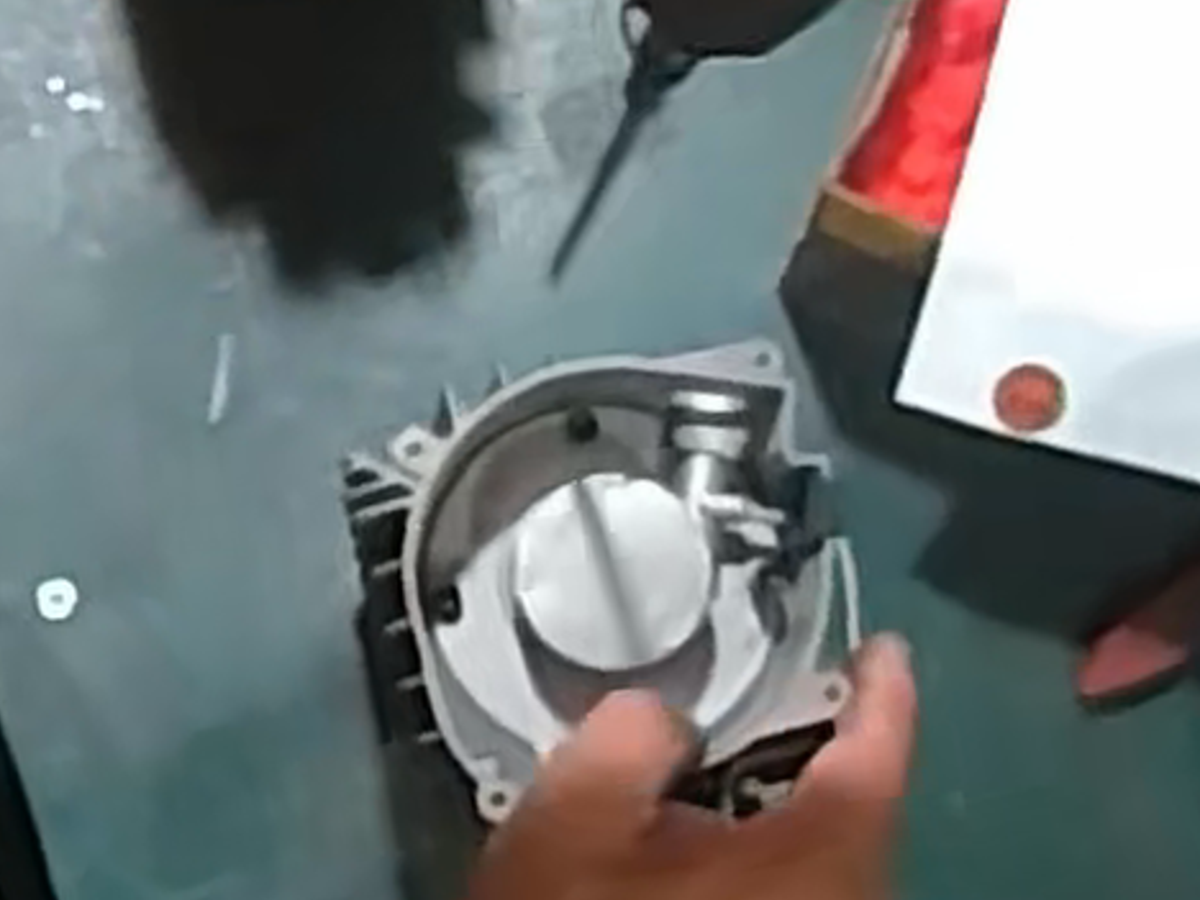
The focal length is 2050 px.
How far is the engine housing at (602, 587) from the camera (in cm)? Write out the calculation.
Opposite edges: (362, 587), (858, 587)
Physical size ≈ 13.2 cm
Size in the image = 858 - 362 = 496 px
Distance = focal length · physical size / size in the image = 2050 · 13.2 / 496 = 54.6 cm
